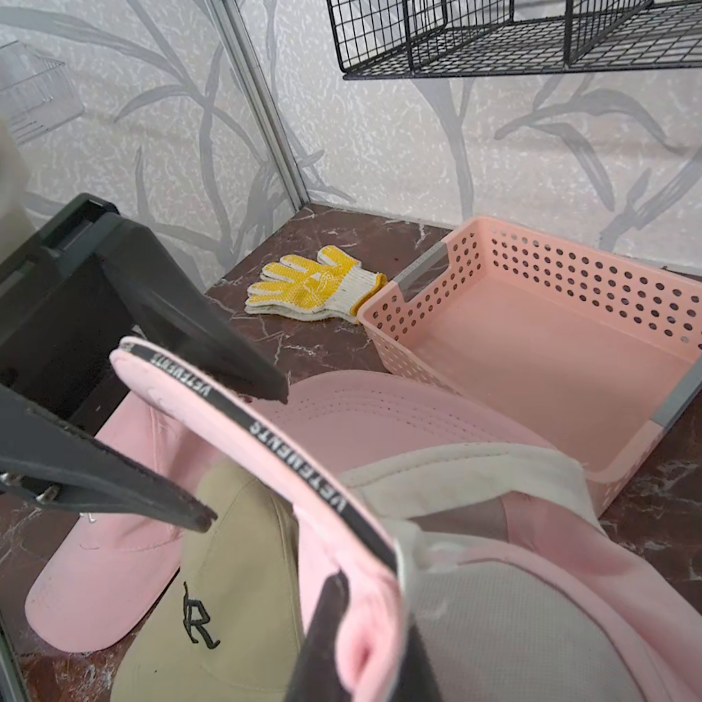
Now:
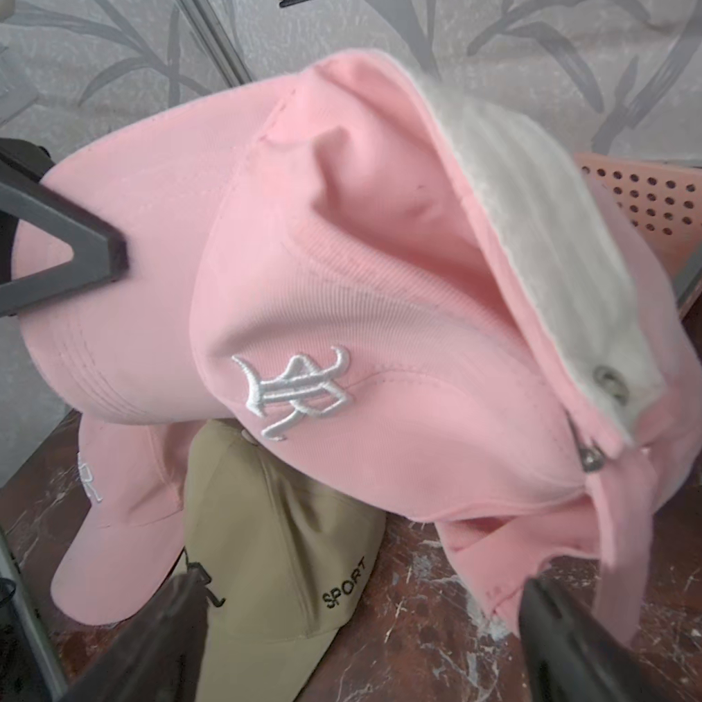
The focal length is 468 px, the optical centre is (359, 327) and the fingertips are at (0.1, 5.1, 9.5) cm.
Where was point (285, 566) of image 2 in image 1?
[287, 616]
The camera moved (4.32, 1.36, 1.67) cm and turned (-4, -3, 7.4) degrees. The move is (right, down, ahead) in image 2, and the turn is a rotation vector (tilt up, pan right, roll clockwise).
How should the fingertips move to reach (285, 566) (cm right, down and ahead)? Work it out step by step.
In image 1: (287, 616)
Lens distortion: small
Without the rotation = (287, 616) rotated by (4, 3, -7.4) degrees = (348, 576)
Disparity in x = 348 - 285 = 63 px
Pixels from centre = 348 - 359 = -11 px
Depth = (focal length * move right - pixels from centre * move ahead) / disparity = (468 * 4.32 - (-11) * 1.67) / 63 = (2021.76 - (-18.37)) / 63 = 2040.13 / 63 = 32.4 cm
Right of the camera ~ -5.1 cm
Down from the camera ~ 15.4 cm
From the fingertips = (right, down, depth) - fingertips = (-5.1, 15.4, 32.4) - (0.1, 5.1, 9.5) = (-5.2, 10.3, 22.9) cm
Would the fingertips close on that exact spot? no
